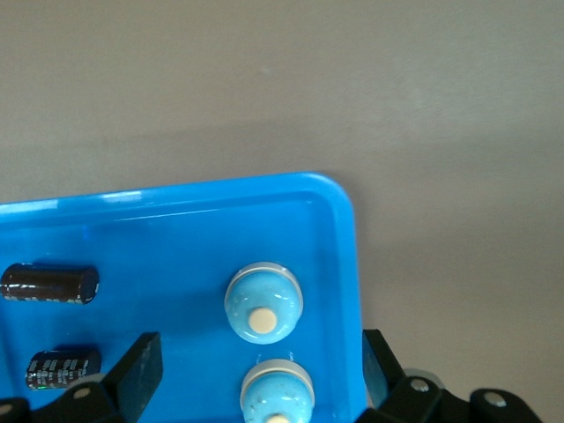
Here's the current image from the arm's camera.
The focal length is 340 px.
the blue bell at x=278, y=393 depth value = 272 mm
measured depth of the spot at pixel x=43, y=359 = 270 mm
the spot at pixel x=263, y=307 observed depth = 252 mm
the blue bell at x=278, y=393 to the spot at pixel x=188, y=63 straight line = 271 mm
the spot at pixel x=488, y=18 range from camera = 263 mm
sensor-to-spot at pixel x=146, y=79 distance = 266 mm
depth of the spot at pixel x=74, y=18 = 258 mm
